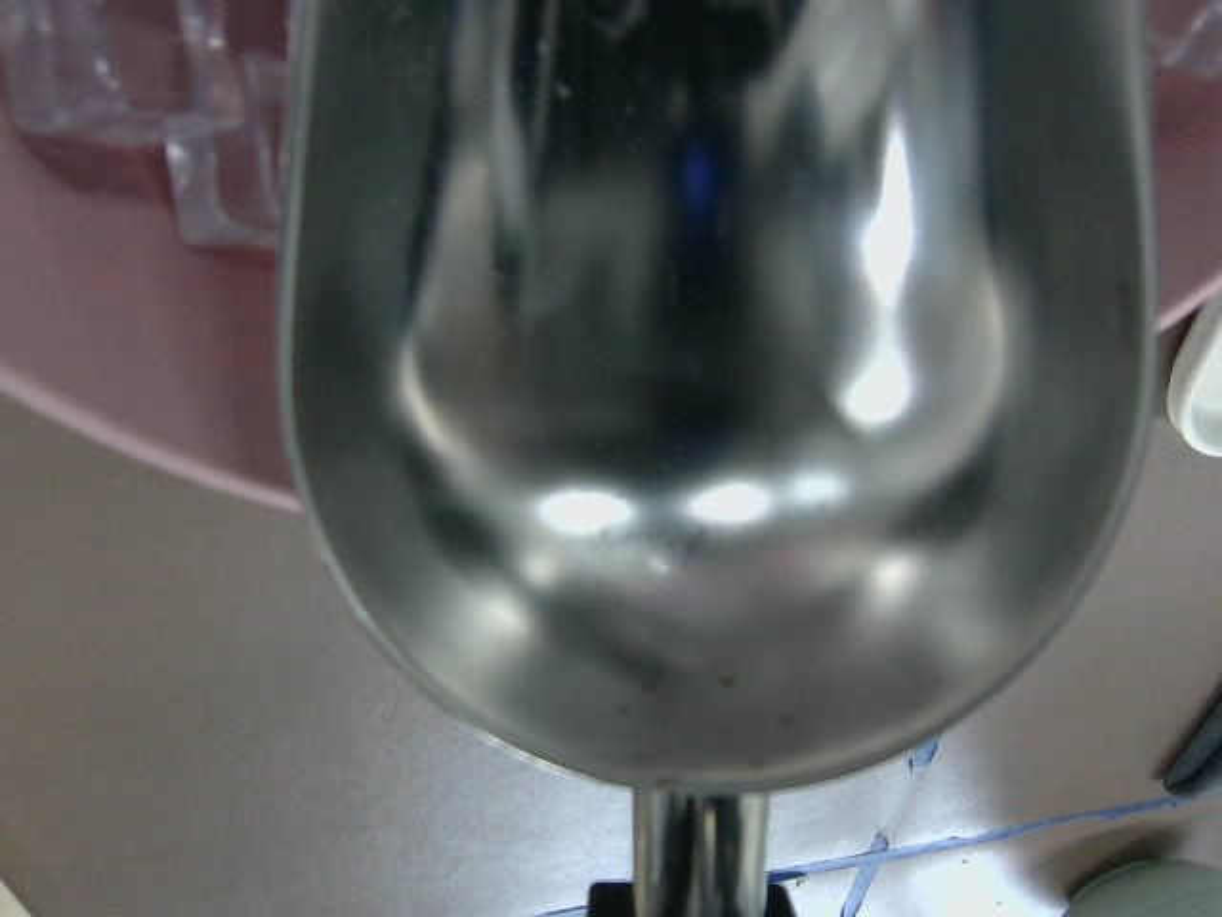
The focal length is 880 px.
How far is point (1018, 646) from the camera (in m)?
0.111
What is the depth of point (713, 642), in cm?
10.2
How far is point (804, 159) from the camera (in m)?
0.097
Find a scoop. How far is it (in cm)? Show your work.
Pixel: (718, 325)
Edges: (294, 458), (1135, 458)
Size in pixels = 1135 - 294 = 841 px
Real size ~ 10.2 cm
Distance from the camera = focal length * real size / size in pixels = 880 * 10.2 / 841 = 10.7 cm
